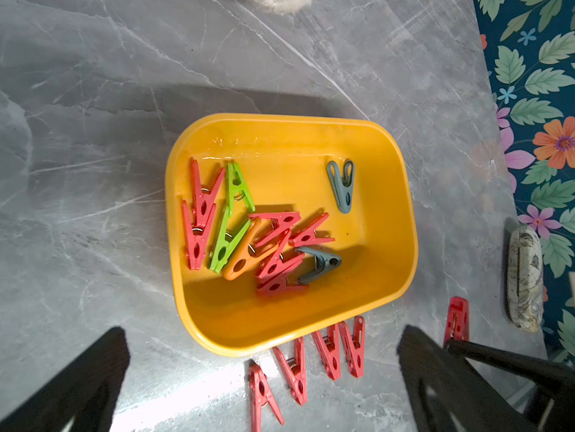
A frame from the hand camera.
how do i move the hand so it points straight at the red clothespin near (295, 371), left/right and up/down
right 2.5 centimeters, then down 18.5 centimeters
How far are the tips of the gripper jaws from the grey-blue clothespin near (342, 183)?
about 24.3 centimeters
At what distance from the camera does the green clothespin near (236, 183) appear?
about 27.4 centimeters
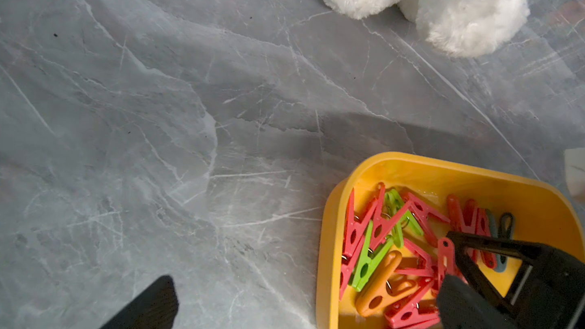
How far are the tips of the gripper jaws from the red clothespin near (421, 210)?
about 20.0 centimeters
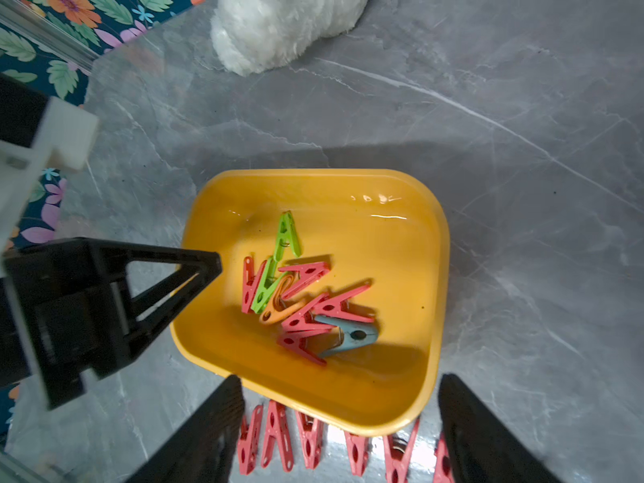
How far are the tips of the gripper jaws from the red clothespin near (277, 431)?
about 19.8 centimeters
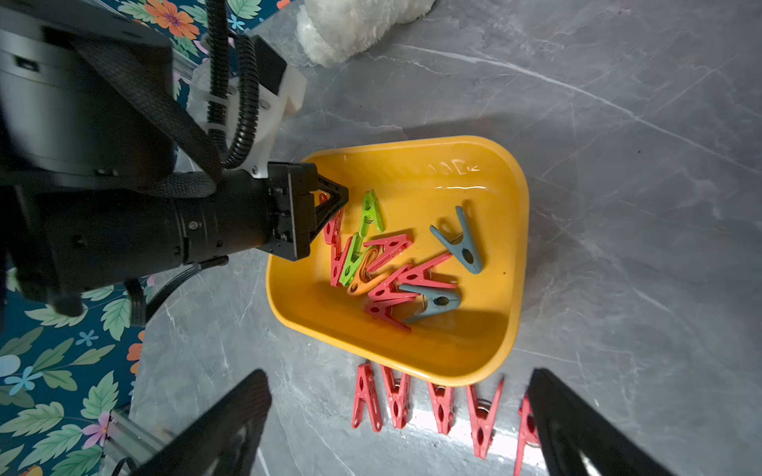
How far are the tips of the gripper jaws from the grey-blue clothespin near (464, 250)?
about 15.9 centimeters
